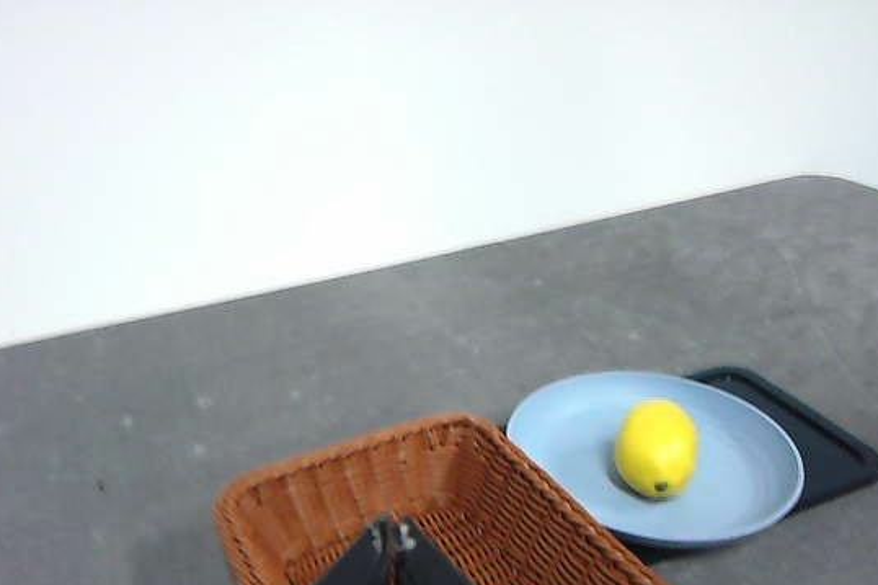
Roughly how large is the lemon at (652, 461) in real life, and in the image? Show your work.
Real span ≈ 7.1 cm
Edges: (642, 494), (672, 403)
Apparent span = √((672 - 642)² + (494 - 403)²) = 96 px
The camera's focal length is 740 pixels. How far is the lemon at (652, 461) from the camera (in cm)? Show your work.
Depth = focal length × real span / apparent span = 740 × 7.1 / 96 = 54.7 cm
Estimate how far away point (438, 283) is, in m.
0.832
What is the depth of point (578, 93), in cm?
86.2
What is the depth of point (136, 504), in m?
0.545
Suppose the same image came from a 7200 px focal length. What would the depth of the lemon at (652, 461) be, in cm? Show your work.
Depth = focal length × real span / apparent span = 7200 × 7.1 / 96 = 532.5 cm
